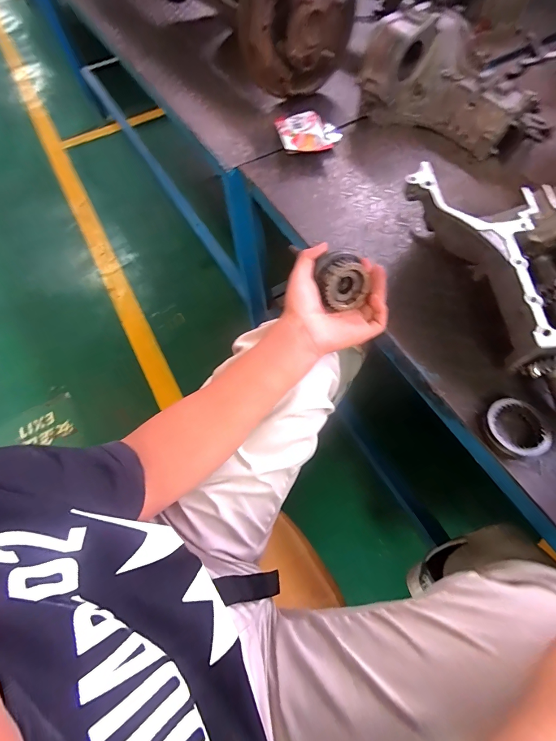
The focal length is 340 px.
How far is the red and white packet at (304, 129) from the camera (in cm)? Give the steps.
Edge pixels: (277, 133), (342, 134)
Real size: about 13.8 cm
Size in pixels = sqrt((342 - 277)^2 + (134 - 133)^2) = 65 px
Depth = focal length * real size / size in pixels = 340 * 13.8 / 65 = 72.2 cm
